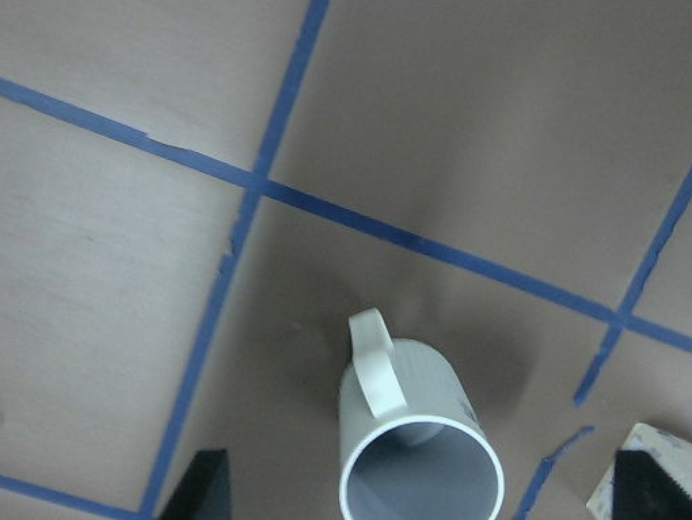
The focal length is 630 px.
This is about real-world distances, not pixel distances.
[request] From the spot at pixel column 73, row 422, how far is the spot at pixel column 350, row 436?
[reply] It comes to 215 mm.
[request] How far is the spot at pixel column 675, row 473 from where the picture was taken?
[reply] It's roughly 405 mm from the lens.
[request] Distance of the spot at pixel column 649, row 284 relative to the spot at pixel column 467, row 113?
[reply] Looks like 169 mm.
